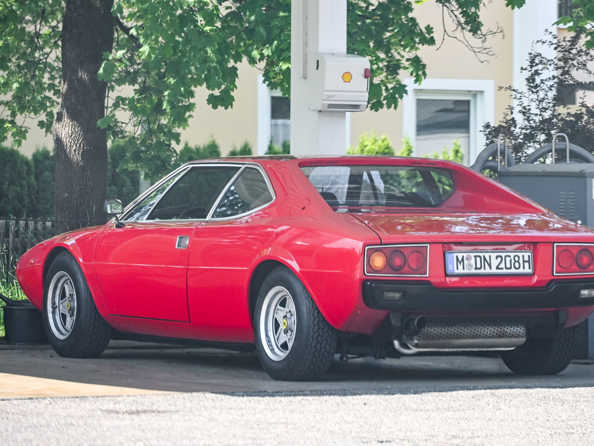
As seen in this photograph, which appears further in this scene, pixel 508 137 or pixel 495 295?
pixel 508 137

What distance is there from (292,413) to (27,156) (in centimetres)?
2512

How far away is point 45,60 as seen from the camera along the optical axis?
111 feet

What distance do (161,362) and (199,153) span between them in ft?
67.0

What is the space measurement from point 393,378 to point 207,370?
53.7 inches

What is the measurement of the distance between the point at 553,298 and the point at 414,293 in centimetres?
100

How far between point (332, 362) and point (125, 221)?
5.82 feet

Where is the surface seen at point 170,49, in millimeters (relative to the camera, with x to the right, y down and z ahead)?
(-1343, -1836, 25689)

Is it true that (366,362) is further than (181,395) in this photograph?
Yes

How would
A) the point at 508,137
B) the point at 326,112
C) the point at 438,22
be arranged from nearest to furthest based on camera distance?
the point at 326,112, the point at 508,137, the point at 438,22

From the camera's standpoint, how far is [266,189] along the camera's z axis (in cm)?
1437

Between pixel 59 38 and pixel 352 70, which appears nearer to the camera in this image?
pixel 352 70

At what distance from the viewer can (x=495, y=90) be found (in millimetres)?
39466

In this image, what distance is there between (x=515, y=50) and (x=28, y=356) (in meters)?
23.4

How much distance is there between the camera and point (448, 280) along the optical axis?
41.3 ft

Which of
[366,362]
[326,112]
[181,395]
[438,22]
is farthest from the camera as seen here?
[438,22]

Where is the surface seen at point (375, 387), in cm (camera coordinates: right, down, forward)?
(43, 89, 1314)

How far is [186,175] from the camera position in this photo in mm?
16259

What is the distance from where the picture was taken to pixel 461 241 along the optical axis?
12.6 metres

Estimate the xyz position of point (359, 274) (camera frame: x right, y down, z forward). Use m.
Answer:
(0.32, 0.26, 12.38)

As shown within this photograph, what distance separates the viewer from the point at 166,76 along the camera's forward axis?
90.0ft

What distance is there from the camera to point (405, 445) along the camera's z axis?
9.73 m

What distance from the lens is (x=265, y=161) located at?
1468 cm
